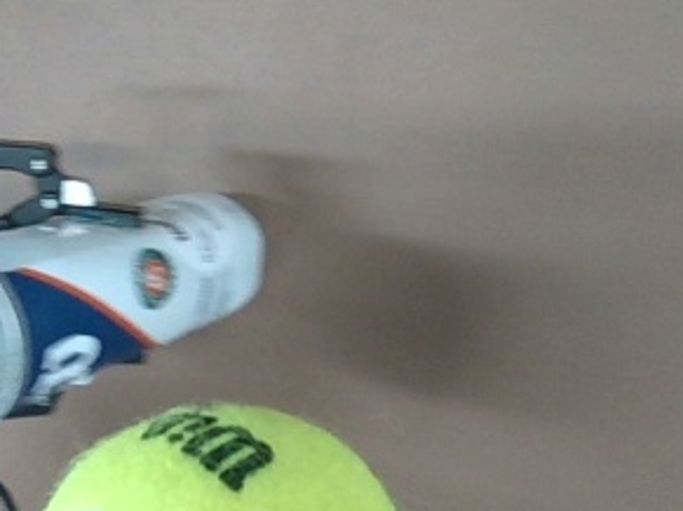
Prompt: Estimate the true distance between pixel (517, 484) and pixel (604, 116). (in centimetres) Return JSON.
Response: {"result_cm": 18.7}

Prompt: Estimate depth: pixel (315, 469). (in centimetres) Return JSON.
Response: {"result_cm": 13.3}

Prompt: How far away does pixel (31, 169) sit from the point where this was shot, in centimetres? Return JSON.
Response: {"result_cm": 43.1}

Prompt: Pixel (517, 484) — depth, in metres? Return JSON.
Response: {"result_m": 0.464}

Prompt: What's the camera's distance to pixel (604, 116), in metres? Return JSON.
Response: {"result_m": 0.418}

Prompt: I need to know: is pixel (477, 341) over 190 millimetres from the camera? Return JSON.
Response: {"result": true}

